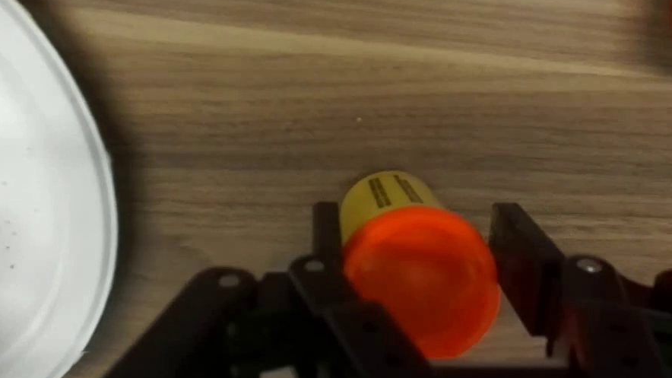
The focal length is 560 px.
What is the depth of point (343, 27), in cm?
19.6
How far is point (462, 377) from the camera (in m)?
0.093
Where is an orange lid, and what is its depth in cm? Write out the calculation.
Pixel: (420, 268)
Edge pixels: (371, 218), (488, 327)
Size in pixels = sqrt((488 - 371)**2 + (327 - 218)**2) = 160 px
Physical size ~ 4.7 cm
Depth = focal length * physical size / size in pixels = 560 * 4.7 / 160 = 16.4 cm
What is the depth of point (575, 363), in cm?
9.4
